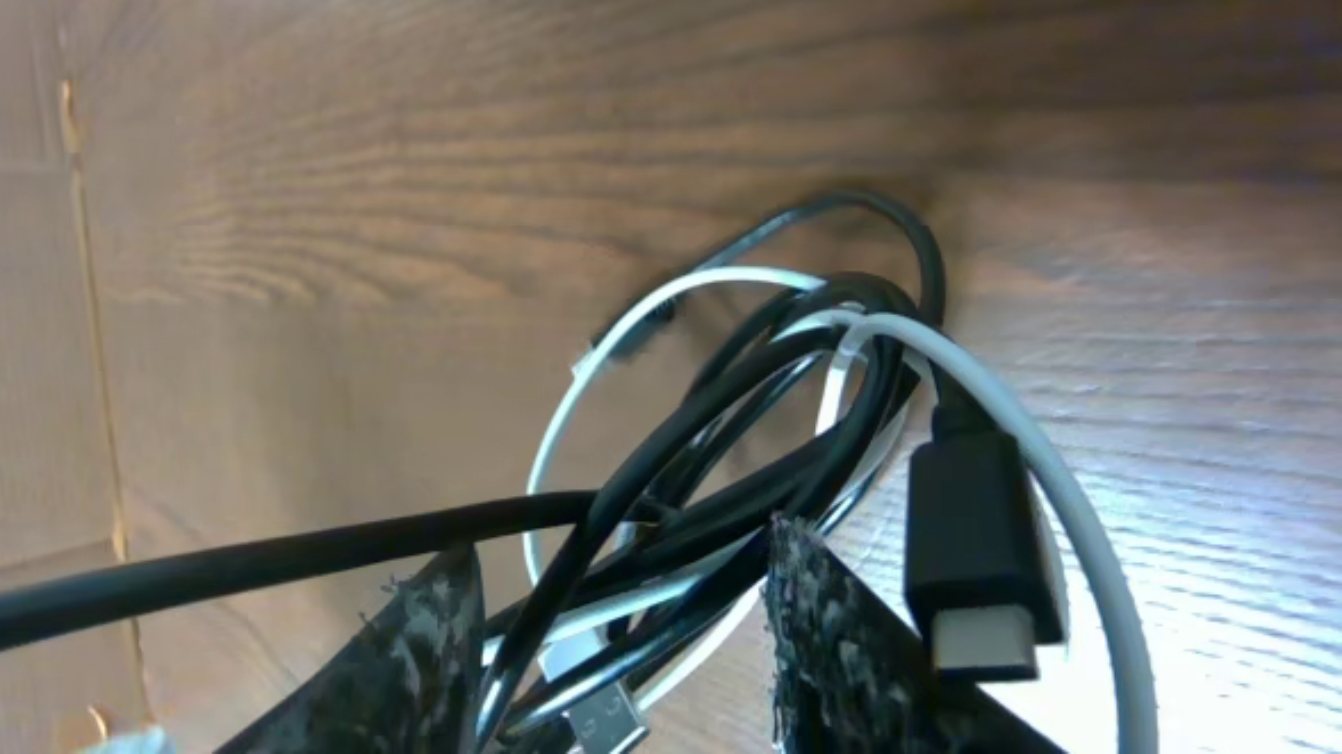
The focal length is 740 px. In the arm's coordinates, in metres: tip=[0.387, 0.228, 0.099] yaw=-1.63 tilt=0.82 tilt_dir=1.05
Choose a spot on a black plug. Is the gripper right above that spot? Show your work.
Black plug: pixel (980, 531)
Going straight down, the gripper lands at: (777, 531)
Gap right in the image ~ 0.038 m
Gap up in the image ~ 0.015 m
Image right, in the arm's axes = (cos(yaw), sin(yaw)) = (cos(-1.63), sin(-1.63)) = (-0.059, -0.998)
Image up, in the arm's axes = (-sin(yaw), cos(yaw)) = (0.998, -0.059)
Move = gap right * image right + gap up * image up = 0.038 * (-0.059, -0.998) + 0.015 * (0.998, -0.059) = (0.013, -0.039) m
New position = tip + move = (0.387, 0.228) + (0.013, -0.039) = (0.400, 0.189) m
Distance to move = sqrt(0.013**2 + (-0.039)**2) = 0.041 m
Lined up (within 0.02 m)? 0.041 >= 0.02, so no
